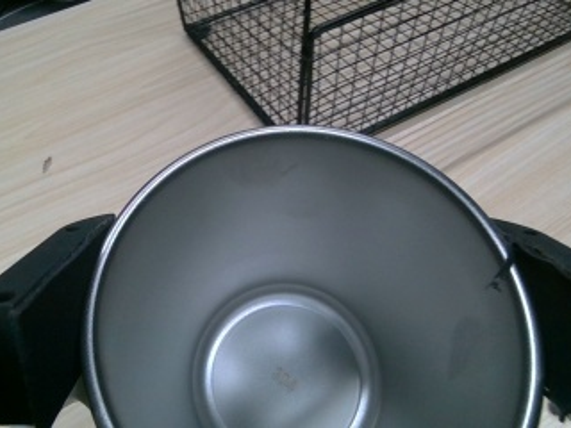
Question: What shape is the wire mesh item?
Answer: It is boxy, with straight edges and corners.

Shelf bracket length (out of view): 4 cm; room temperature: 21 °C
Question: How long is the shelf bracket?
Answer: 4 cm

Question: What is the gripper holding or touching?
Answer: A metal bowl or cup

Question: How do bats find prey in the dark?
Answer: Many bats use echolocation, making calls and listening for the echoes.

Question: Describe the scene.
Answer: A round, silver-grey metal bowl or cup is seen from above, between two black gripper fingers. Behind it, a black wire mesh basket sits on a light wood-grain surface.

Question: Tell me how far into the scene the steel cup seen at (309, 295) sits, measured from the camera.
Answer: Somewhere near 112 millimeters.

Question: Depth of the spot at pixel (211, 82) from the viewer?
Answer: The depth is 321 millimeters.

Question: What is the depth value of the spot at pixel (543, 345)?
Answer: Estimated at 76 millimeters.

